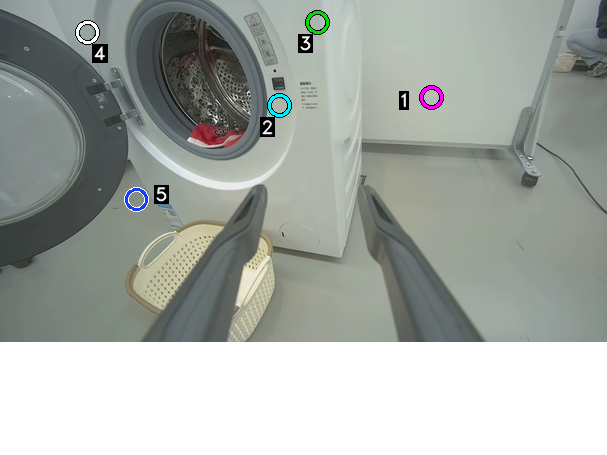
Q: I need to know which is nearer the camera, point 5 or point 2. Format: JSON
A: {"estimate": "point 2"}
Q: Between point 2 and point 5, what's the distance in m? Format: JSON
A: {"estimate_m": 0.97}
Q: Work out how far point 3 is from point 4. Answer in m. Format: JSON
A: {"estimate_m": 0.51}
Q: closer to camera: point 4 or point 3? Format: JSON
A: {"estimate": "point 3"}
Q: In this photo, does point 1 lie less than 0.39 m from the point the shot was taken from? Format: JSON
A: {"estimate": false}
